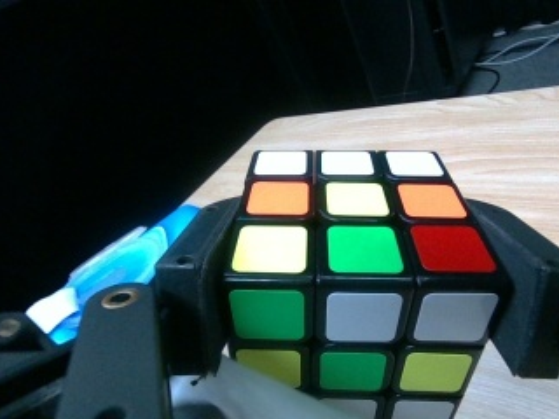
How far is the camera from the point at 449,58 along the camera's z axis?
151.8 cm

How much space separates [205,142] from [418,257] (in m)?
1.172

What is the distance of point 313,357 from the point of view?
0.082 meters

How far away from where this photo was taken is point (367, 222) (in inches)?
3.35

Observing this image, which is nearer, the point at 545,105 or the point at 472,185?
the point at 472,185

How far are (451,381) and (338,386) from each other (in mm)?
27

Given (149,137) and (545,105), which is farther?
(149,137)

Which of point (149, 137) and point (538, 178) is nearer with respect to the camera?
point (538, 178)

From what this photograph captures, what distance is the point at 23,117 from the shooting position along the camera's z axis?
84.9cm

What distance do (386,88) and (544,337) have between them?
1.654 m

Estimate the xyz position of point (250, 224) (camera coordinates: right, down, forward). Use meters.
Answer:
(-0.006, 0.003, 0.085)

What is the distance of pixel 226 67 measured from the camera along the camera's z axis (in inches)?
50.08

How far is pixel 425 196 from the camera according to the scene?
93 mm

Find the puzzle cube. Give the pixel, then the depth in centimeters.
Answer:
(360, 262), 7.5 centimeters

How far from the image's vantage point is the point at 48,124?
2.884 ft

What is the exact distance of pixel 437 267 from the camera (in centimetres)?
7.3

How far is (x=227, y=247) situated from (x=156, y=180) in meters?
1.047

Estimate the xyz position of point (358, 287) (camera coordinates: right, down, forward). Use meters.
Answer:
(0.015, 0.015, 0.072)
